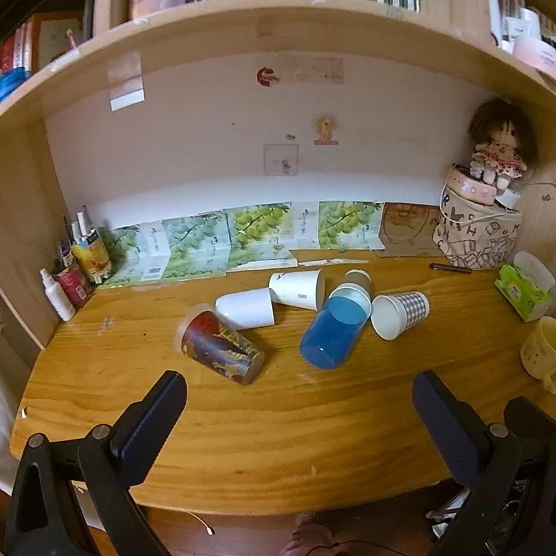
the blue cup at [329, 339] measured width = 0.068 m.
nearer of the green tissue pack and the printed cup at [203, 338] = The printed cup.
